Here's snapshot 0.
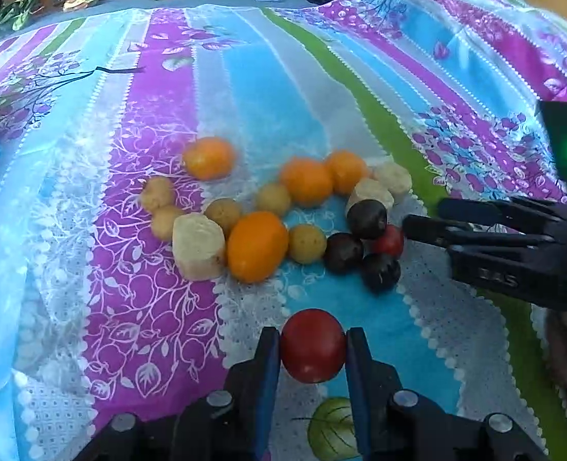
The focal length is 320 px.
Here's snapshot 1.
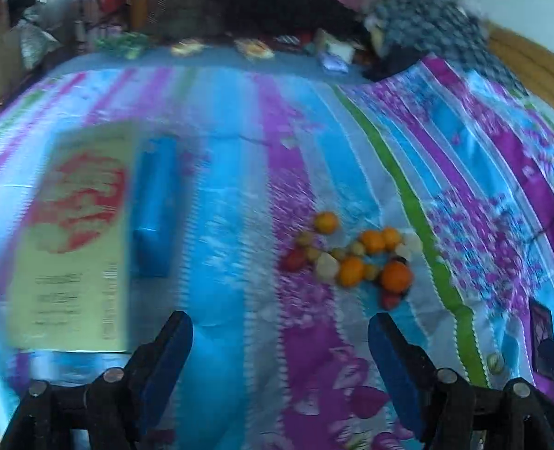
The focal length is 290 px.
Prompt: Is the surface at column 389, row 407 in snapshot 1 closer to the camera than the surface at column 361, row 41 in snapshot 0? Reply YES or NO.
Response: YES

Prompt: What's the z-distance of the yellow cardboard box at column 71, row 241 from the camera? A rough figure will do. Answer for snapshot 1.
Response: about 192 millimetres

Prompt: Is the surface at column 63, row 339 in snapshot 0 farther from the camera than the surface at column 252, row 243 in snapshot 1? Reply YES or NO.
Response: NO

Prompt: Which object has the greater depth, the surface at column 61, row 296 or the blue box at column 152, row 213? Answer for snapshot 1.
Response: the blue box at column 152, row 213

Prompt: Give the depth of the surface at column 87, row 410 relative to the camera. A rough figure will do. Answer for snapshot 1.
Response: about 49 millimetres

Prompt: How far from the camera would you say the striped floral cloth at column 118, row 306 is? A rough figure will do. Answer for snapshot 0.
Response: about 149 millimetres

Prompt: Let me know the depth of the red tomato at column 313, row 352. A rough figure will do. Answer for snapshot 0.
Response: about 103 millimetres

